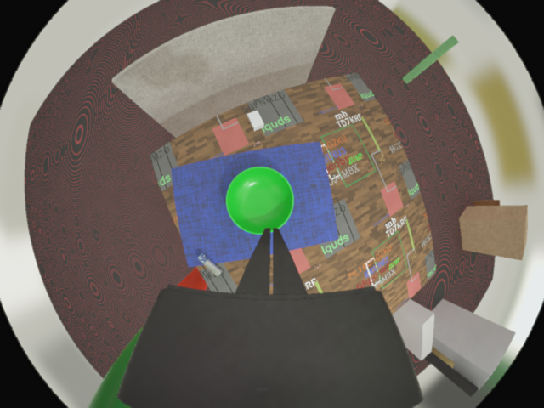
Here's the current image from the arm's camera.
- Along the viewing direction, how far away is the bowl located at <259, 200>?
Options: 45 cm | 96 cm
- 45 cm
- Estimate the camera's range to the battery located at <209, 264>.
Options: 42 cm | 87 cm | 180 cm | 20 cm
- 42 cm
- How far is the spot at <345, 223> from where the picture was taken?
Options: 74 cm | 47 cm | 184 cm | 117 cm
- 47 cm
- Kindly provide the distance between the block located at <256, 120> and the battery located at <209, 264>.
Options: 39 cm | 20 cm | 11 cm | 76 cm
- 39 cm
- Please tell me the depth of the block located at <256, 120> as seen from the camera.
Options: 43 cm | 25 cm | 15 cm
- 43 cm
